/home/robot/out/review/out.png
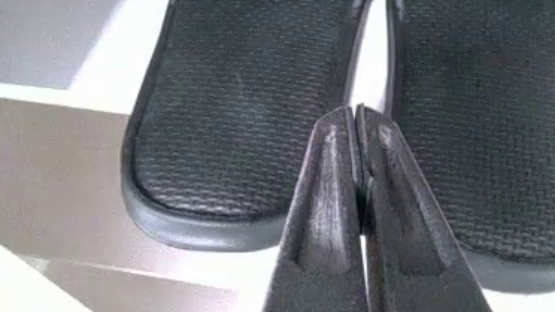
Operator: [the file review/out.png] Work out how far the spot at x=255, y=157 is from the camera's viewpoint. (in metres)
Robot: 0.175 m
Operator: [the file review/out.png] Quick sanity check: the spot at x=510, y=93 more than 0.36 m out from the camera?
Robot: No
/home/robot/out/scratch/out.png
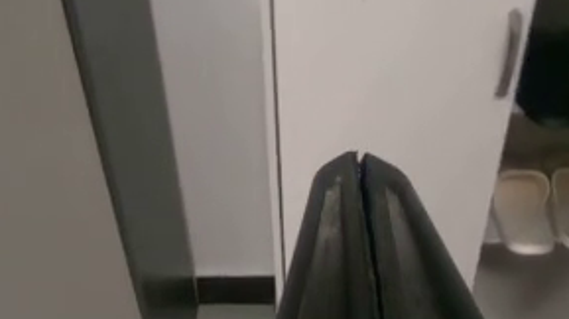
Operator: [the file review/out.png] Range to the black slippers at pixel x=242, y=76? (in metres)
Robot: 0.188 m
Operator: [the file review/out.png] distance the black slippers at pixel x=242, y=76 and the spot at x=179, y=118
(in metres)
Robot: 0.028 m
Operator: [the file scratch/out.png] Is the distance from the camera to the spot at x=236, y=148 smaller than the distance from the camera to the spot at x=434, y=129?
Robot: No
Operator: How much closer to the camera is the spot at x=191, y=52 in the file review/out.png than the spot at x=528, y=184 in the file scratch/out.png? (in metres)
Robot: 0.807 m
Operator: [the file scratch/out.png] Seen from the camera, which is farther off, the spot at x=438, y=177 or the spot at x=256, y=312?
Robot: The spot at x=256, y=312
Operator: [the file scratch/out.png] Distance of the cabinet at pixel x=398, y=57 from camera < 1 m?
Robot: Yes
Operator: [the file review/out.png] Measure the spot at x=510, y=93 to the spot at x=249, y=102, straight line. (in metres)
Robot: 0.099 m
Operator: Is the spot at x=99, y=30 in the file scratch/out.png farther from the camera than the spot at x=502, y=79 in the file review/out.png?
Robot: Yes
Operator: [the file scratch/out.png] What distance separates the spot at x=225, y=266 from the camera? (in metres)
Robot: 1.306 m
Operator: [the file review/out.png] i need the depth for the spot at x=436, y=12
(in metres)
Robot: 0.193 m
